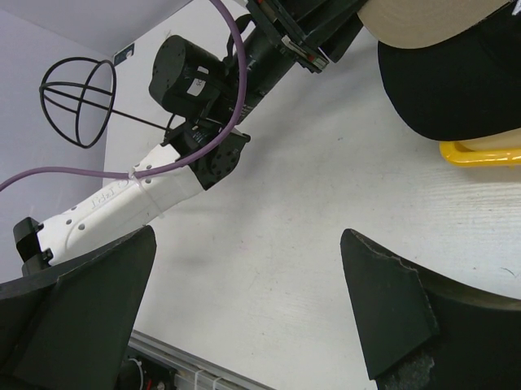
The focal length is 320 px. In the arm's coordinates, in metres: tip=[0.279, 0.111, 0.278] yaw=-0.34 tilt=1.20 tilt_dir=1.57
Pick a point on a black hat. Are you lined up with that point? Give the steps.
Black hat: pixel (454, 88)
Spot straight below the gripper: (412, 249)
Gap right in the image ≈ 0.069 m
Gap up in the image ≈ 0.123 m
Image right, in the arm's axes = (cos(yaw), sin(yaw)) = (cos(-0.34), sin(-0.34)) = (0.943, -0.333)
Image up, in the arm's axes = (-sin(yaw), cos(yaw)) = (0.333, 0.943)
Move = gap right × image right + gap up × image up = 0.069 × (0.943, -0.333) + 0.123 × (0.333, 0.943) = (0.106, 0.093) m
Target = tip + move = (0.279, 0.111) + (0.106, 0.093) = (0.385, 0.204) m
Length of the move = √(0.106² + 0.093²) = 0.141 m
Lined up (within 0.02 m)? 0.141 ≥ 0.02, so no
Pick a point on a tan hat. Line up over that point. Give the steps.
Tan hat: pixel (402, 23)
Spot straight below the gripper: (412, 249)
Gap right in the image ≈ 0.040 m (measured in the arm's xy plane; from this camera angle, the point appears left of the landing spot)
Gap up in the image ≈ 0.184 m
Image right, in the arm's axes = (cos(yaw), sin(yaw)) = (cos(-0.34), sin(-0.34)) = (0.943, -0.333)
Image up, in the arm's axes = (-sin(yaw), cos(yaw)) = (0.333, 0.943)
Move = gap right × image right + gap up × image up = 0.040 × (0.943, -0.333) + 0.184 × (0.333, 0.943) = (0.099, 0.160) m
Target = tip + move = (0.279, 0.111) + (0.099, 0.160) = (0.378, 0.271) m
Length of the move = √(0.099² + 0.160²) = 0.188 m
Lined up before moving (within 0.02 m)? 0.188 ≥ 0.02, so no
